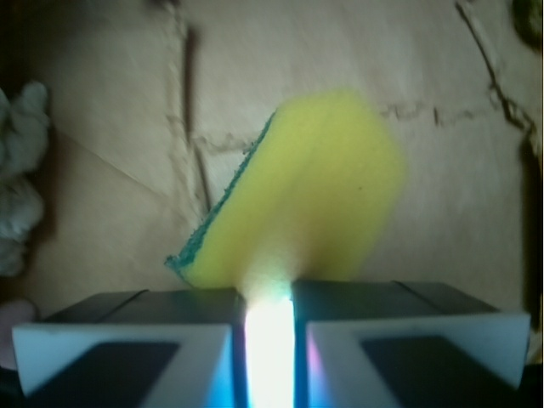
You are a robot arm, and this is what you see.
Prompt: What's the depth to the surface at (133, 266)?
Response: It's roughly 8.9 centimeters from the lens.

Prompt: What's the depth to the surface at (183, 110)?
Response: It's roughly 8.4 centimeters from the lens.

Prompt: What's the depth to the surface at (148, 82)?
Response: It's roughly 8.5 centimeters from the lens.

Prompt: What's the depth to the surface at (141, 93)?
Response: It's roughly 8.5 centimeters from the lens.

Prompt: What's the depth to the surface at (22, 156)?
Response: It's roughly 7.4 centimeters from the lens.

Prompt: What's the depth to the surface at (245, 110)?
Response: It's roughly 8.8 centimeters from the lens.

